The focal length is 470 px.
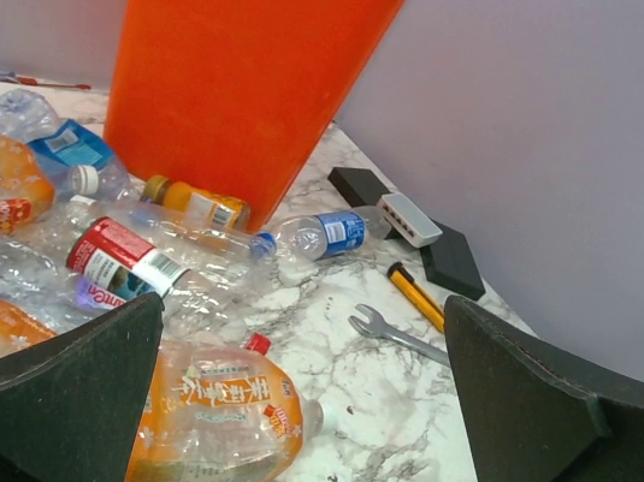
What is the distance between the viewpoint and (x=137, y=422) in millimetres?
130

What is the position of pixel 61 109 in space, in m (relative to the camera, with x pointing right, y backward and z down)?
(-0.344, -0.622, -0.174)

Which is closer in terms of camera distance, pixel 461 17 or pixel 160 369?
pixel 160 369

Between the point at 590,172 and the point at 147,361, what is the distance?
784 millimetres

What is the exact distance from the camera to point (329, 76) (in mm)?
480

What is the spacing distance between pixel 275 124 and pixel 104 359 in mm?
439

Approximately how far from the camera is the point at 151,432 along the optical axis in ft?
0.98

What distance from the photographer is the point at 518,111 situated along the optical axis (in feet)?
2.66

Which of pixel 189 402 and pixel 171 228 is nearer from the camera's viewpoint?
pixel 189 402

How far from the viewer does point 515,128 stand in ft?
2.68

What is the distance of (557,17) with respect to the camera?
752mm

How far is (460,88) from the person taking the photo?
2.883ft

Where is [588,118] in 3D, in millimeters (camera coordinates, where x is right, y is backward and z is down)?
(418, -736, -193)

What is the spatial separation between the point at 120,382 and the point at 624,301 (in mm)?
804

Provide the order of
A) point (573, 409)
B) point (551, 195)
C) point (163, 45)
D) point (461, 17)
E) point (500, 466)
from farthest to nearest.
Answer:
point (461, 17)
point (551, 195)
point (163, 45)
point (500, 466)
point (573, 409)

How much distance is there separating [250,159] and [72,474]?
475mm

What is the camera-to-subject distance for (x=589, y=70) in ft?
2.39

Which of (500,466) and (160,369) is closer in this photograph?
(500,466)

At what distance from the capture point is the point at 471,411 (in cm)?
12.3

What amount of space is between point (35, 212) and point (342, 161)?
600 millimetres

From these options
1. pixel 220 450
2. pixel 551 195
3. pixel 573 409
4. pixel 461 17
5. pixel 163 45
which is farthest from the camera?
pixel 461 17

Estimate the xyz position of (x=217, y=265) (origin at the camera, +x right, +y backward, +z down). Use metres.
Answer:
(-0.113, -0.510, 0.026)

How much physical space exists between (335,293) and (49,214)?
1.098ft
